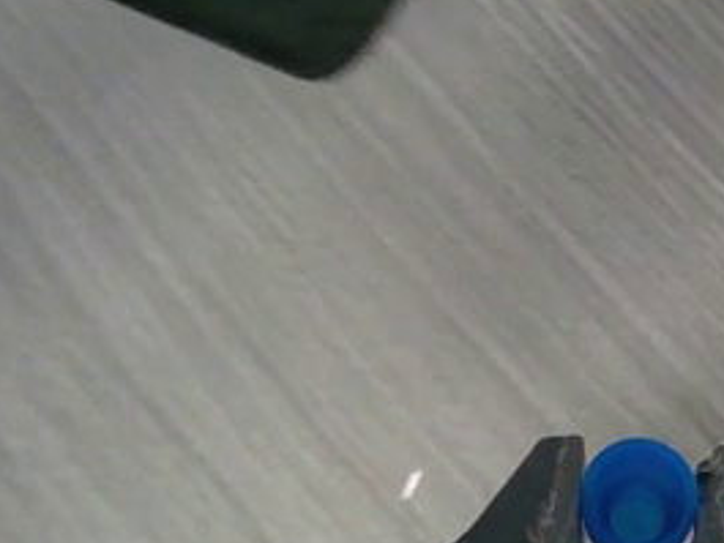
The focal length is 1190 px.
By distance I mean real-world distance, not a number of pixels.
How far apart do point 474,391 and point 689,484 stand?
0.154 metres

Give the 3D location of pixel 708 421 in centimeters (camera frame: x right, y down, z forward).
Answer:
(7.7, 3.4, 25.5)

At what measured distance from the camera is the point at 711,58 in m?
0.282

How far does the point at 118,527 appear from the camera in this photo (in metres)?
0.290

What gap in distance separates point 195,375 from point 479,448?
7.1 cm

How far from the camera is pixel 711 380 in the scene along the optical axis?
0.258m

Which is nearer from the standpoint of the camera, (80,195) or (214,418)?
(214,418)

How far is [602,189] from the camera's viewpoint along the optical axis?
0.918ft

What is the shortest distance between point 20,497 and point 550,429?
12.5 cm

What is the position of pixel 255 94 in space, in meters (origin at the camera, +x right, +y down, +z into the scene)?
(-0.025, -0.045, 0.316)

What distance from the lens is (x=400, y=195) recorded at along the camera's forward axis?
0.295 m

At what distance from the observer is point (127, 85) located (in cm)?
32.7

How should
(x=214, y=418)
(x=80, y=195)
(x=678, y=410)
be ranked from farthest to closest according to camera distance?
(x=80, y=195), (x=214, y=418), (x=678, y=410)

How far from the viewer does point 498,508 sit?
4.67 inches

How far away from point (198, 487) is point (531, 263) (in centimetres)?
9.3

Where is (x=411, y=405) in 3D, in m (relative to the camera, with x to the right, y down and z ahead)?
(0.012, 0.031, 0.278)

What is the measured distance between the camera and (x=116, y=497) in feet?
0.960

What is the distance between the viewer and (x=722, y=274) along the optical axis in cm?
26.4

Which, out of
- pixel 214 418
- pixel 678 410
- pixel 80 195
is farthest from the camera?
pixel 80 195

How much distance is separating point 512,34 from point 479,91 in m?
0.017

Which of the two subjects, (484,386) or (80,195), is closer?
(484,386)

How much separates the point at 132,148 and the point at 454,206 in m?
0.085
